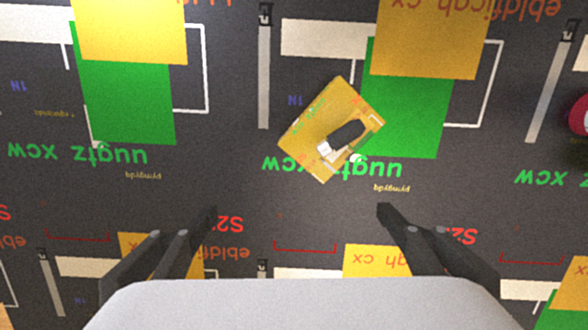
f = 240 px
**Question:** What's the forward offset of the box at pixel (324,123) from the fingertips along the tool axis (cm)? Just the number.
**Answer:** 8.5

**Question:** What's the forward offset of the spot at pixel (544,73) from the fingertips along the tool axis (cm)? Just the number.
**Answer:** 11.6

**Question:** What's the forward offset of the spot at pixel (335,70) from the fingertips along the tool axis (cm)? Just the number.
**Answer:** 11.8

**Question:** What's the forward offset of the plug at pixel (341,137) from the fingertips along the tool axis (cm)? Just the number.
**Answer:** 6.7

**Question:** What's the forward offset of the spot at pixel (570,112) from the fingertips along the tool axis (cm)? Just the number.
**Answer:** 11.5

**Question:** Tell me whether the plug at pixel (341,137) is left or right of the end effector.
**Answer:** right

